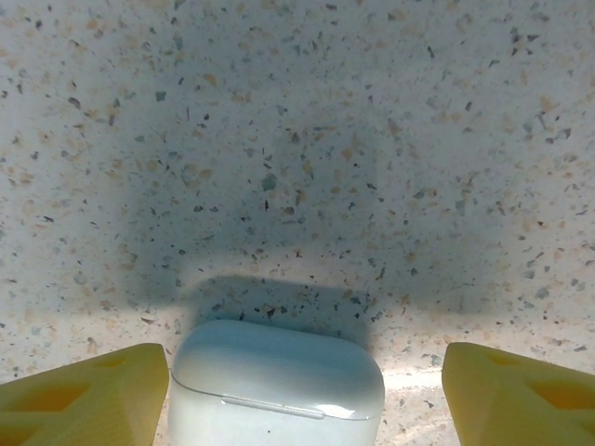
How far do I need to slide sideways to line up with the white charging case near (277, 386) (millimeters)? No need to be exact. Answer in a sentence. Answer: The horizontal offset in the image from the tool tip to the white charging case near (277, 386) is 7 mm to the left.
